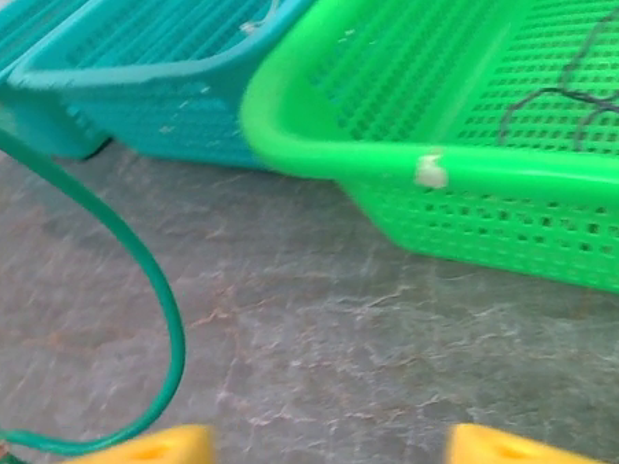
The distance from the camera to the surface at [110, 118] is 40 centimetres.
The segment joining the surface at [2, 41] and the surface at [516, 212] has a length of 65 centimetres.
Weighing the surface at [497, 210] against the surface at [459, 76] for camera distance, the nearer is the surface at [497, 210].
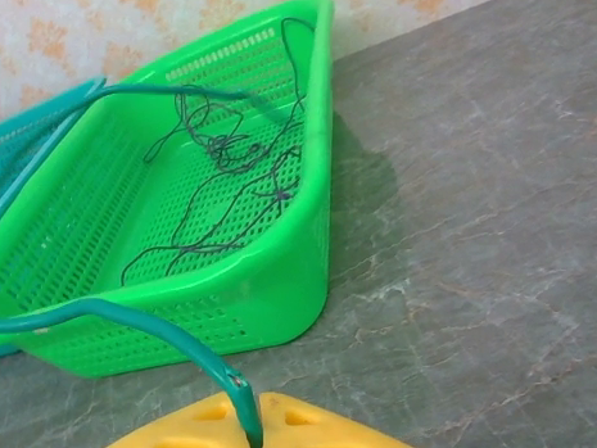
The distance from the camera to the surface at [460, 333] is 26 centimetres.
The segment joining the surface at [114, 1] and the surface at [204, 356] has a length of 58 centimetres.
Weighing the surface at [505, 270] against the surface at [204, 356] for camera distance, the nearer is the surface at [204, 356].
